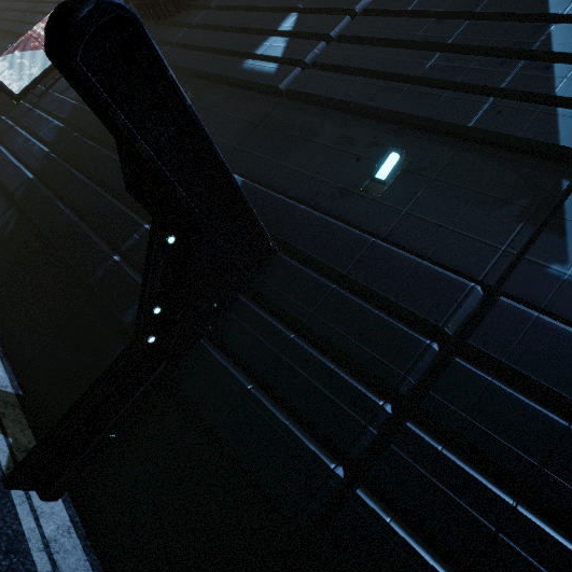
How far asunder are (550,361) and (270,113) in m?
7.25

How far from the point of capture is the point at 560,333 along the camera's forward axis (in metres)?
3.79

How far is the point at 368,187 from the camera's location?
6.05m

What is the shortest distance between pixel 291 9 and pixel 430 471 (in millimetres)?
11568

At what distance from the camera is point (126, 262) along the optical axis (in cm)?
734

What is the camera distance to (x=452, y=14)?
7400mm

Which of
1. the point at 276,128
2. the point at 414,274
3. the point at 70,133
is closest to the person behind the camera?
the point at 414,274

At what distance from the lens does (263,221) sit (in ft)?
20.3

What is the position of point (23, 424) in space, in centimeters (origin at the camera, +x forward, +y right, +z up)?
(562, -445, -236)

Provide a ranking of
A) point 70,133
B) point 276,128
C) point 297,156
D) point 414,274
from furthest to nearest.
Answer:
point 70,133 → point 276,128 → point 297,156 → point 414,274

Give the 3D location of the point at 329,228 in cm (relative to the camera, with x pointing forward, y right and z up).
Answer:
(561, 69, 89)

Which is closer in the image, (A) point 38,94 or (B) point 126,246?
(B) point 126,246

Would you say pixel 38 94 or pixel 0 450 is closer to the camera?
pixel 0 450

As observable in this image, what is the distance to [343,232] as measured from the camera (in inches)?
216

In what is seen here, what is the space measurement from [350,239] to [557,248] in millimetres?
2630

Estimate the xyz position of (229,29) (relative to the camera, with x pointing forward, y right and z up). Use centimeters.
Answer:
(1080, -168, 758)

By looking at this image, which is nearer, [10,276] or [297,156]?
[297,156]

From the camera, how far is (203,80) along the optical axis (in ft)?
33.2

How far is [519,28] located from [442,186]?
11.6ft

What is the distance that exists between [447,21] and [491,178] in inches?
162

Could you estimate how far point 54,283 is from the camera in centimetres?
775

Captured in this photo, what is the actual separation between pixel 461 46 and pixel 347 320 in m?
5.86

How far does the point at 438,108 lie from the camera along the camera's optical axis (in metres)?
6.14
